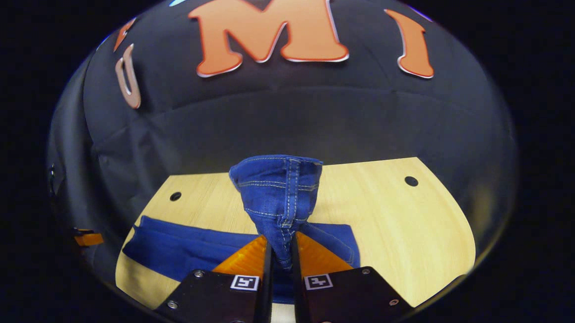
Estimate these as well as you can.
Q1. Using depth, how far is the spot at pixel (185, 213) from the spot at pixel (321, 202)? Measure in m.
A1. Around 0.433m

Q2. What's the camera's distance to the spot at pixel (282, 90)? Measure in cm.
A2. Around 35.6cm

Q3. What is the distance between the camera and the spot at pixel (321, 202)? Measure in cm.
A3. Around 41.9cm

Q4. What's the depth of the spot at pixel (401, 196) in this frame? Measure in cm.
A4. Around 36.7cm

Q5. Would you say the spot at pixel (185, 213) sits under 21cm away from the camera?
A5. No

